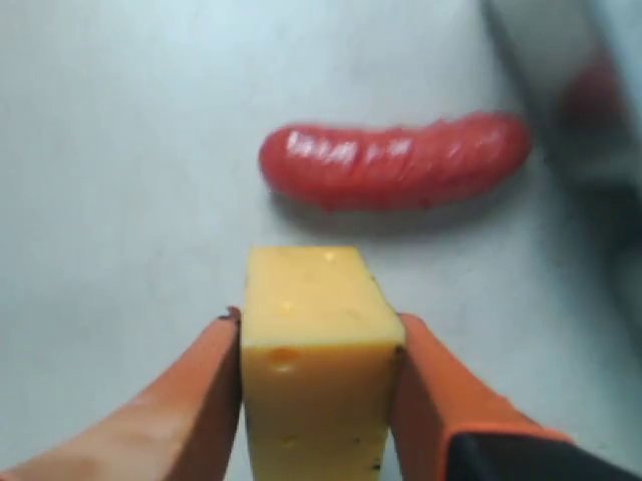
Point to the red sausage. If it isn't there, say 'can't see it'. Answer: column 394, row 159
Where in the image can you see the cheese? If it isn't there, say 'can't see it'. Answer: column 316, row 346
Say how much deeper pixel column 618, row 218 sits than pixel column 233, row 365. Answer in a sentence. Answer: Pixel column 618, row 218 is farther by 83 mm.
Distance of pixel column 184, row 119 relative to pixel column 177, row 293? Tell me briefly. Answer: Estimated: 65 mm.
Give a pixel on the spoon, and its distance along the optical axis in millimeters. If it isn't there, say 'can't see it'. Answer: can't see it
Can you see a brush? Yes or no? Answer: No
